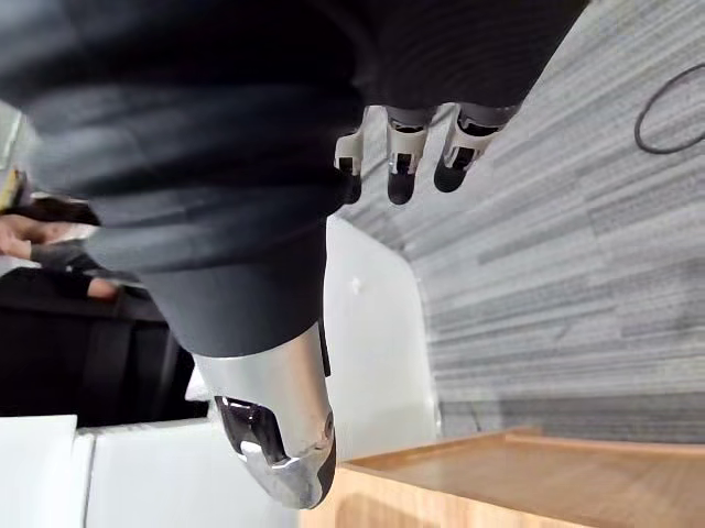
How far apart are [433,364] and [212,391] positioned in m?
0.790

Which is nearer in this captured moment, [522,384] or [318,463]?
[318,463]

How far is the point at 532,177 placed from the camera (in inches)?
26.70

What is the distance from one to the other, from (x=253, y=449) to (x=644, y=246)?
66.6 centimetres

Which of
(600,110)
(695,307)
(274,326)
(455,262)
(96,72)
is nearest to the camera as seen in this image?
(96,72)

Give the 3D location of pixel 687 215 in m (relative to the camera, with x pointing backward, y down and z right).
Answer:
(-0.479, -0.089, 0.506)

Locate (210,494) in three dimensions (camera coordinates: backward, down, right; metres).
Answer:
(-0.389, 0.257, -0.155)

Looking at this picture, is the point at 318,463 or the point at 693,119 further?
the point at 693,119

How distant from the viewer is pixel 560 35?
6.5 centimetres

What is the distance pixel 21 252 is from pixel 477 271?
1186 millimetres

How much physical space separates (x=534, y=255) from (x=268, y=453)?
701 millimetres

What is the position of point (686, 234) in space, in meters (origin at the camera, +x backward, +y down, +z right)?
(-0.477, -0.060, 0.502)

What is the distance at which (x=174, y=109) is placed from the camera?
39 millimetres

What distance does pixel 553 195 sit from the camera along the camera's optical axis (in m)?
0.639

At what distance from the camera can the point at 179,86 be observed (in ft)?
0.124

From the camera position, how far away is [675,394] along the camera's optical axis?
1.496ft

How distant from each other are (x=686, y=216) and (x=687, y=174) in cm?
6.5

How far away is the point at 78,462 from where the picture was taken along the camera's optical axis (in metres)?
0.344

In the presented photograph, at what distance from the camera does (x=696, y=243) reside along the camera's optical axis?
1.529 ft

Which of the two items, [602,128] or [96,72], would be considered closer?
[96,72]

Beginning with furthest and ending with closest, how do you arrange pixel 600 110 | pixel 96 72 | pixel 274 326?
pixel 600 110 > pixel 274 326 > pixel 96 72

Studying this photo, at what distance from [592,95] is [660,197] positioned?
241mm

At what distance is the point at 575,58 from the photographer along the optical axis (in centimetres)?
64.8
